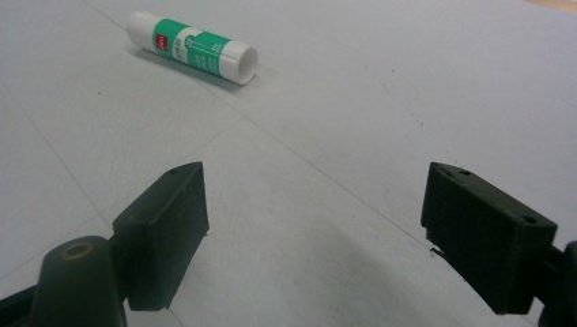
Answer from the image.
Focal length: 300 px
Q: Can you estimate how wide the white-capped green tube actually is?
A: roughly 2.3 cm
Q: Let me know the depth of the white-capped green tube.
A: roughly 18.4 cm
